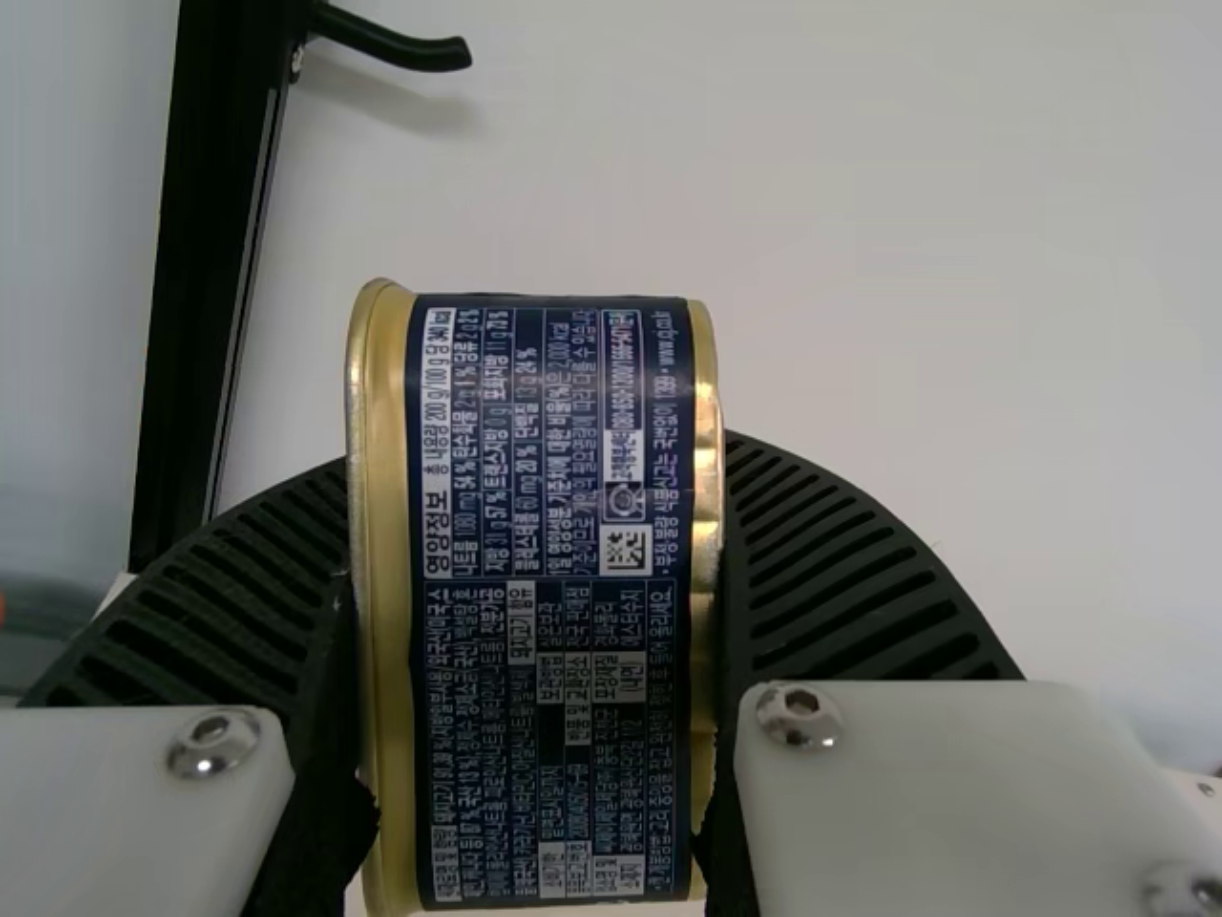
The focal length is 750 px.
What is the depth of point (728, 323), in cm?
46.8
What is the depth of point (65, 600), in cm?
51.1
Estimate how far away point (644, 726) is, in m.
0.100
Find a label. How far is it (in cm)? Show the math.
Location: (548, 405)
Edges: (413, 601), (688, 601)
Span in pixels = 688 - 413 = 275 px
Real span ≈ 3.6 cm
Depth = focal length × real span / span in pixels = 750 × 3.6 / 275 = 9.8 cm
